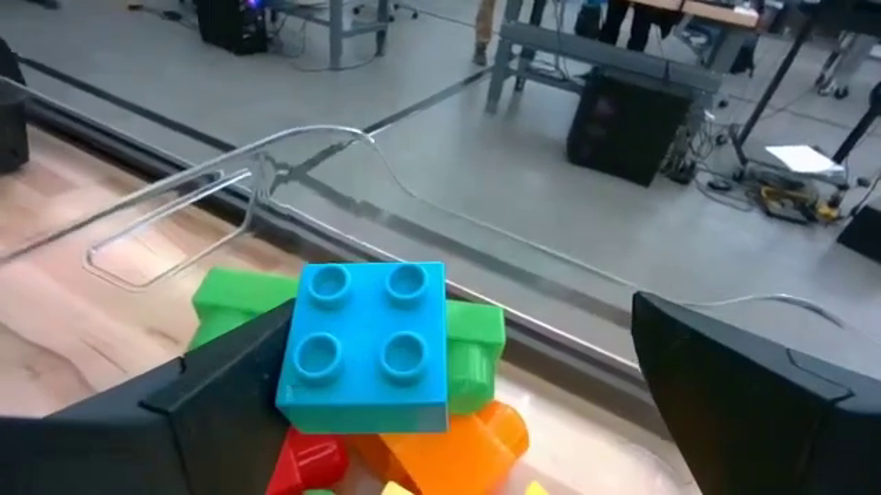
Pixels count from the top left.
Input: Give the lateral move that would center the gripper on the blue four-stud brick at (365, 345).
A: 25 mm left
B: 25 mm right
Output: A: 25 mm left
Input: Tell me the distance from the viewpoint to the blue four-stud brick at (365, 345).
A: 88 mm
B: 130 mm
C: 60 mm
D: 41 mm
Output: A: 88 mm
